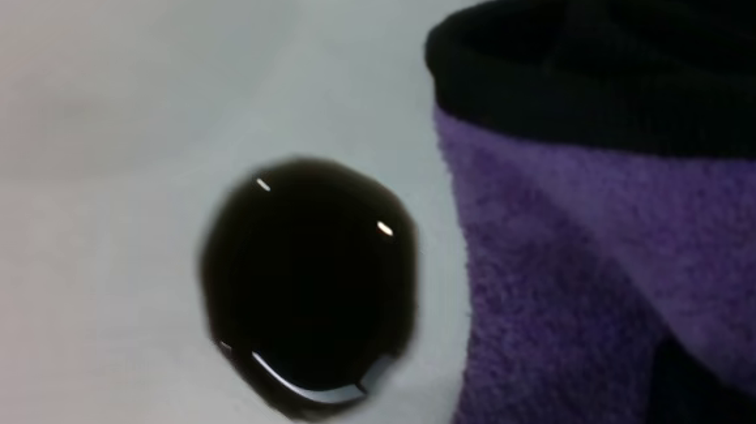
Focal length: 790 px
- the glossy stain physical width: 1.5 in
- Euclidean the glossy stain located at x=310, y=281–the rag located at x=589, y=288: 2.1 in
- farther target (the glossy stain, the rag): the glossy stain
